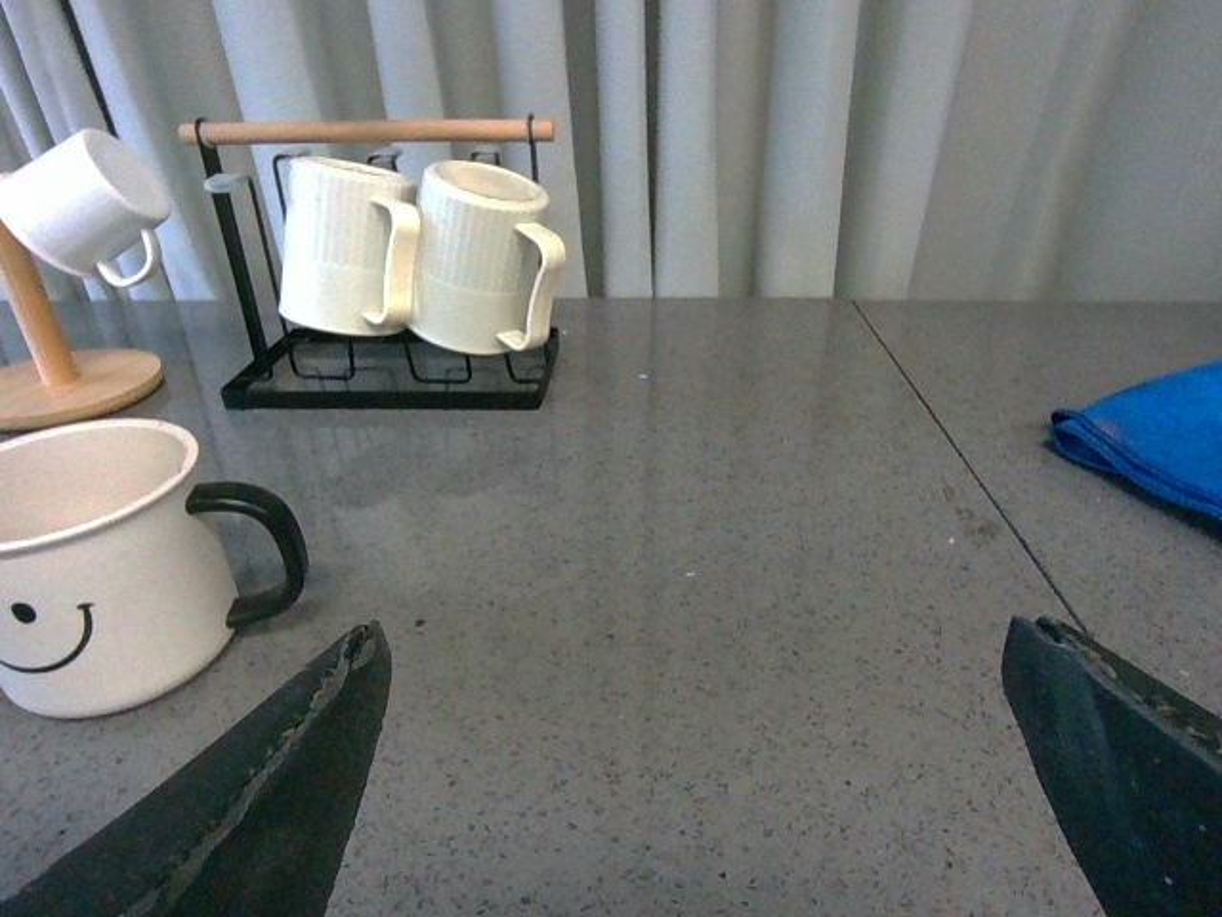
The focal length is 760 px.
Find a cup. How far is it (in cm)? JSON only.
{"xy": [105, 562], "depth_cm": 26.2}
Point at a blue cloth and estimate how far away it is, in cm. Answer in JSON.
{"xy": [1156, 440], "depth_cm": 42.9}
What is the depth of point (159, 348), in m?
0.65
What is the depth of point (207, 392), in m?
0.57
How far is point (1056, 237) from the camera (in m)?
0.74
